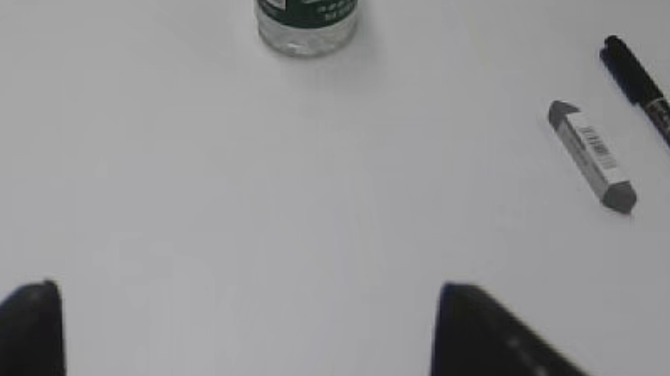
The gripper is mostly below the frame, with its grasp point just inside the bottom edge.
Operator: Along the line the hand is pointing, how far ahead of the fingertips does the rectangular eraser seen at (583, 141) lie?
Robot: 0.282 m.
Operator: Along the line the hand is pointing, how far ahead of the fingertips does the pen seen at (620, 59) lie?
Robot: 0.338 m.
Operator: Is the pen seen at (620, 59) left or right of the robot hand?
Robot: Right.
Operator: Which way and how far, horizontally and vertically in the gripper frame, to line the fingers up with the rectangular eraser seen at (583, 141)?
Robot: 0.172 m to the right / 0.081 m down.
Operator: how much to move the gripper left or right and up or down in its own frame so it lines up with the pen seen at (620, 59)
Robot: 0.210 m to the right / 0.056 m down.
